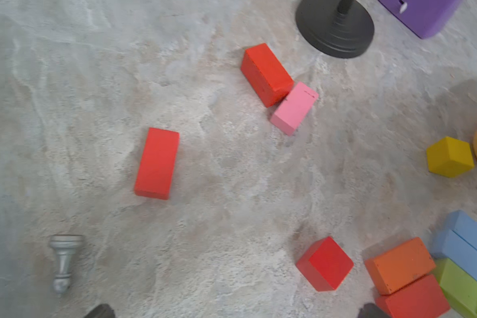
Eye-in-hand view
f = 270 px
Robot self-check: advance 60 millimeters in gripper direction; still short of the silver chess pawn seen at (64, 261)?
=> yes
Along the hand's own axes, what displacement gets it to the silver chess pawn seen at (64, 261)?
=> left by 12.7 centimeters, down by 6.4 centimeters, forward by 8.2 centimeters
